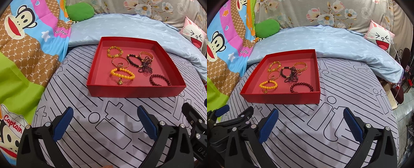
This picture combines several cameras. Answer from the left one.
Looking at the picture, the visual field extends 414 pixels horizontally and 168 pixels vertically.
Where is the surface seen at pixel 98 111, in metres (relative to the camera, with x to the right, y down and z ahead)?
(-0.010, 0.058, 0.172)

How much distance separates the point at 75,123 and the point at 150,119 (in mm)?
147

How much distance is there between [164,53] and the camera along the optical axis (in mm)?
217

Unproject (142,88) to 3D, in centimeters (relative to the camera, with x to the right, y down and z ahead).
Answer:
(7.3, 0.8, 14.3)

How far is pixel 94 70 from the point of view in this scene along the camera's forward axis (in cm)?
21.2

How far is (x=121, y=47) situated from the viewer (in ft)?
1.023

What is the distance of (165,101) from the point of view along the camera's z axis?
0.534ft

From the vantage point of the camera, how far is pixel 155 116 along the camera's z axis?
148 mm

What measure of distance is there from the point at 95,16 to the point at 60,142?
1.086 metres

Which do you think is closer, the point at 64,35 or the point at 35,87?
the point at 35,87

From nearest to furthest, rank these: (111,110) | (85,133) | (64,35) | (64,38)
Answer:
(85,133) < (111,110) < (64,38) < (64,35)

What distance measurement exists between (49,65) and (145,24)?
29.28 inches

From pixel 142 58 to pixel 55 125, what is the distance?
0.302 m

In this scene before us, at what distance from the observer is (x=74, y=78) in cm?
23.3

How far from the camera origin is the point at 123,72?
0.231 metres

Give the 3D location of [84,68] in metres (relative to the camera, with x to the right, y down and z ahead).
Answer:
(-0.059, -0.049, 0.255)

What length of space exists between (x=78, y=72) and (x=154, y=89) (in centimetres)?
21.4

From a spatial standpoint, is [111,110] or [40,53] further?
[40,53]

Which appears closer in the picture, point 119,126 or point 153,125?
point 153,125

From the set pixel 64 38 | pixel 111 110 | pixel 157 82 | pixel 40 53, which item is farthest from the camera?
pixel 64 38

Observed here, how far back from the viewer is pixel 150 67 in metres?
0.225

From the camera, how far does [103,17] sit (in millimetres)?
656

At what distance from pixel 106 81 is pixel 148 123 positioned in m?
0.156
